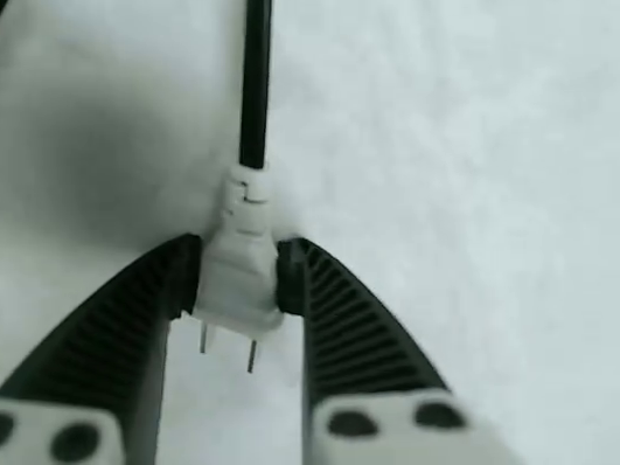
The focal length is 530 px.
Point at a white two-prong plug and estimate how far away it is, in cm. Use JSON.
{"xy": [243, 212], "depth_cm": 11.0}
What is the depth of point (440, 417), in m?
0.077
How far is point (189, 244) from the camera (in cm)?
11.5
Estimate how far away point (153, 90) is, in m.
0.096
